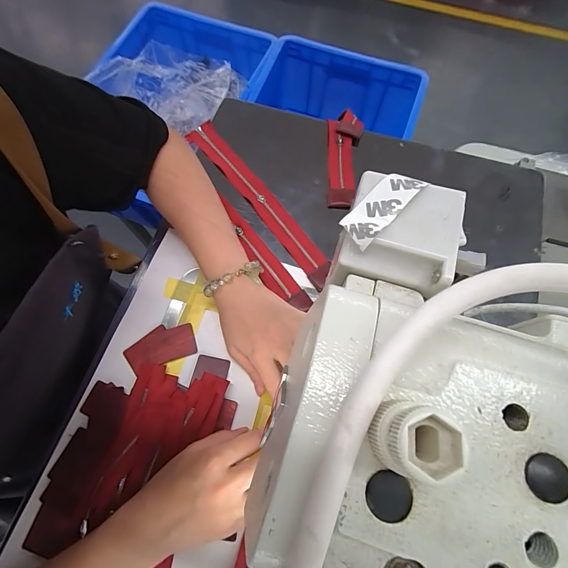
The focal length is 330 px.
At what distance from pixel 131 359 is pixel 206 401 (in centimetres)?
9.9

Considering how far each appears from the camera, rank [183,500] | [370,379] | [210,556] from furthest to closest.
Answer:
[210,556]
[183,500]
[370,379]

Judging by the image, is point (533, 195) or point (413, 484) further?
point (533, 195)

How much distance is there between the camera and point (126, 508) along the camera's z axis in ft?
0.879

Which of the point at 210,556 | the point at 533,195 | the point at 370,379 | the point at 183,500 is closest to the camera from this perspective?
the point at 370,379

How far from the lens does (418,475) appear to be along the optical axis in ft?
0.240

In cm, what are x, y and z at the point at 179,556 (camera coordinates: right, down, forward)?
(-9.6, 25.0, 30.0)

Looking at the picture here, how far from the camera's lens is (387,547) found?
87 mm

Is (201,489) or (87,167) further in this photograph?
(87,167)

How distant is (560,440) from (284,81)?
39.45 inches

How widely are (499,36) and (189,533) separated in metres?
2.343

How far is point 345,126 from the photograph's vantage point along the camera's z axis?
457 mm

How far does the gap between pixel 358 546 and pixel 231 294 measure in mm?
263

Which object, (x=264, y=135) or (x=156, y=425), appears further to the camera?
(x=264, y=135)

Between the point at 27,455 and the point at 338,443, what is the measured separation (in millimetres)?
448

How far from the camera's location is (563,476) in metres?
0.092

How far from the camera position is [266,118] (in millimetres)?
479

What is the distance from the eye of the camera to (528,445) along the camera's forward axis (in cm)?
9.5

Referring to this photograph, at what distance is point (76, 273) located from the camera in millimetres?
307

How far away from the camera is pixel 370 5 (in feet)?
6.111

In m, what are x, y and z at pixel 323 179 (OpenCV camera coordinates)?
(0.053, -0.140, 0.439)

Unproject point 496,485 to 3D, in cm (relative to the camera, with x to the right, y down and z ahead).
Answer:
(5.9, 5.6, 9.1)

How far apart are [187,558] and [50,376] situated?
0.720 feet
